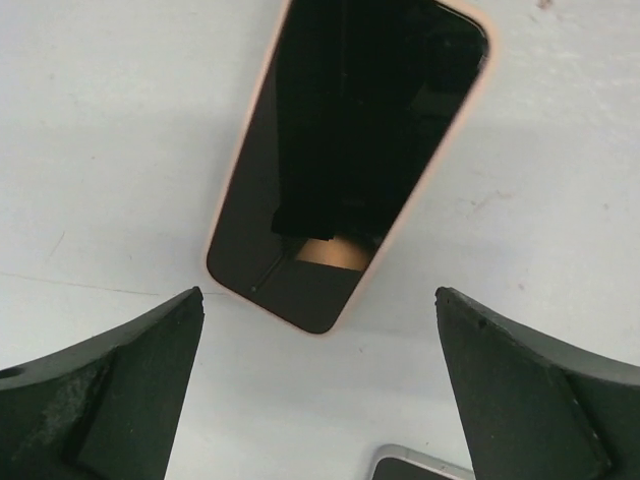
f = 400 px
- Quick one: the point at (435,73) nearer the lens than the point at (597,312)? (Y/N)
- Y
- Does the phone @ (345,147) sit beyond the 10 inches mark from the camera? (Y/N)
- N
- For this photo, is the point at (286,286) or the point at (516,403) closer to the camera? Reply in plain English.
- The point at (516,403) sits closer.
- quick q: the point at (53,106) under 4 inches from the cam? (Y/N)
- N
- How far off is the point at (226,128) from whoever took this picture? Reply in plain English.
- About 6.8 inches.
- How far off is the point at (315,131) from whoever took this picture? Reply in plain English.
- Maybe 6.0 inches.
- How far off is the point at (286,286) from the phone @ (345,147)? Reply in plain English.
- ~2.7 inches
